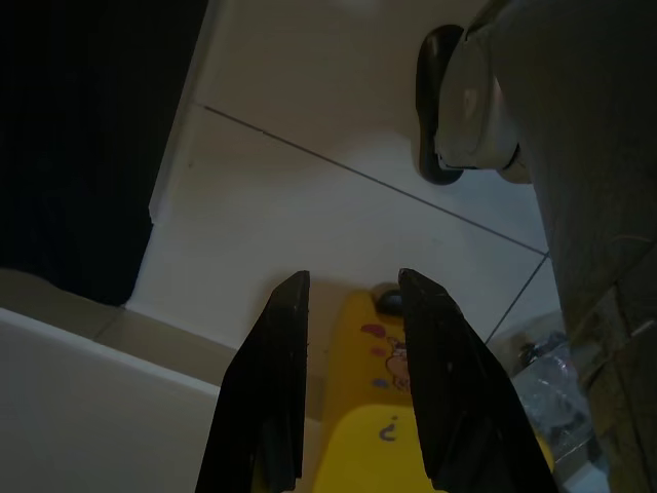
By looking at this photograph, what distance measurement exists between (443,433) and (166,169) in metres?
0.505

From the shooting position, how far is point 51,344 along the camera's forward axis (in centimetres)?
48.7

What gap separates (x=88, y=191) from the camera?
468mm

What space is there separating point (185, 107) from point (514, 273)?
48.7 centimetres

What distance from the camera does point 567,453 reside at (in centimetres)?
58.5

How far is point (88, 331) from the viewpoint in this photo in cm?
51.2

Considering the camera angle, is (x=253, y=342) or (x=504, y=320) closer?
(x=253, y=342)

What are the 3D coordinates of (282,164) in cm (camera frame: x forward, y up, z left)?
(55.3, 10.7, 6.5)

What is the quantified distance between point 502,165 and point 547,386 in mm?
482

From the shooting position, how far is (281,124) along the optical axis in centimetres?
53.3

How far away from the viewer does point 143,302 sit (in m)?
0.556

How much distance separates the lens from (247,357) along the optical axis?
0.246 ft

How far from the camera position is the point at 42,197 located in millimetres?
456

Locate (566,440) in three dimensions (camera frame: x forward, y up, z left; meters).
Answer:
(0.578, -0.270, -0.325)

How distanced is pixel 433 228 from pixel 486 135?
1.275ft

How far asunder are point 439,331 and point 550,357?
0.583 meters

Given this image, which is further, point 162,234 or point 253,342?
point 162,234

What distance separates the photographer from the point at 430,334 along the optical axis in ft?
0.267

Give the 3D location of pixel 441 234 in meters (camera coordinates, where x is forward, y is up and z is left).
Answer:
(0.581, 0.015, -0.152)

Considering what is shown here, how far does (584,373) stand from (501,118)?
125 millimetres
